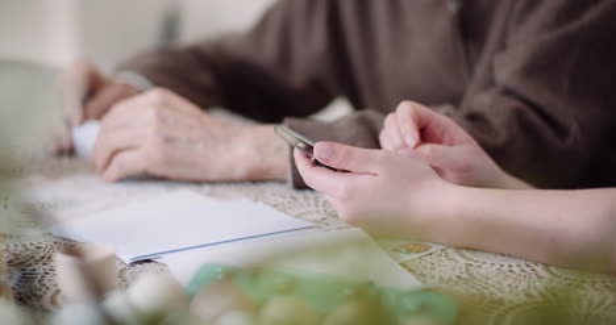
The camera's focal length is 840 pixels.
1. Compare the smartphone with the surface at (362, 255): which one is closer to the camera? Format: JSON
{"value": "surface at (362, 255)"}
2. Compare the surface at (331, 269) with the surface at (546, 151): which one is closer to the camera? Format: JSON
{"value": "surface at (331, 269)"}
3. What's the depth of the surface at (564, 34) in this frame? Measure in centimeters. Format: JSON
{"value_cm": 111.4}
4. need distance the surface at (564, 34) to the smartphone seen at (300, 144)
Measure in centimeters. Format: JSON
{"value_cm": 44.2}
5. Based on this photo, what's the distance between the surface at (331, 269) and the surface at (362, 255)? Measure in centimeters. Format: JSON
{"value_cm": 2.5}
